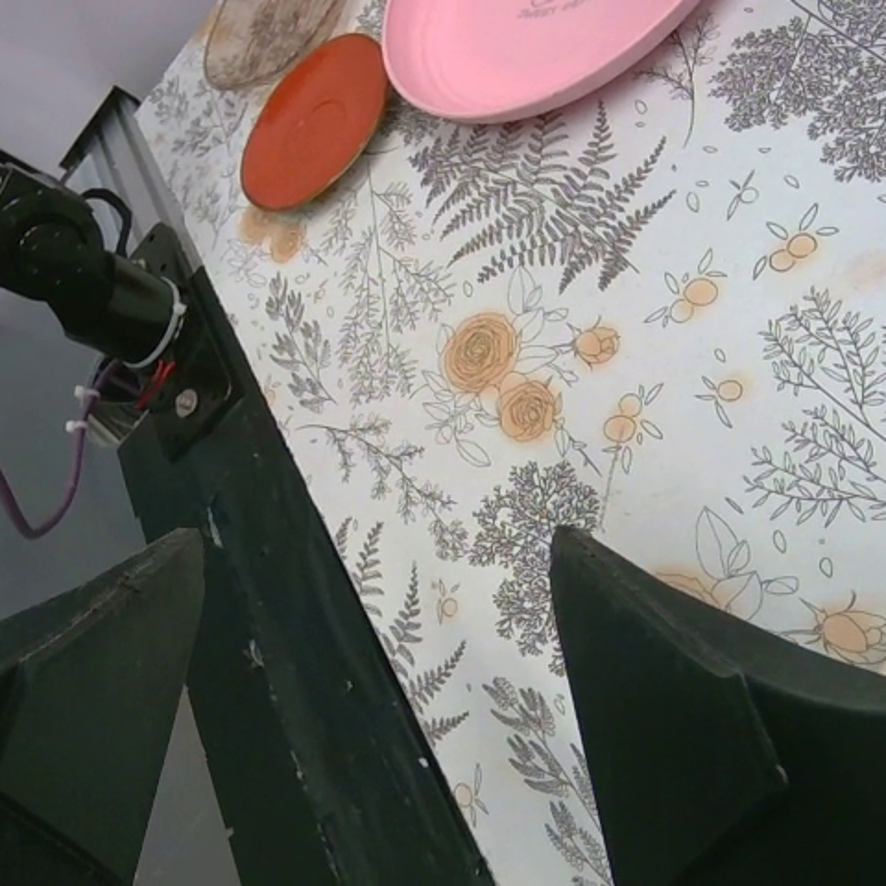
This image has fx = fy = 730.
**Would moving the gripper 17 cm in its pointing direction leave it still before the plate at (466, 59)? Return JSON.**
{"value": true}

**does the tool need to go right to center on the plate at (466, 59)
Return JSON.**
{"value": true}

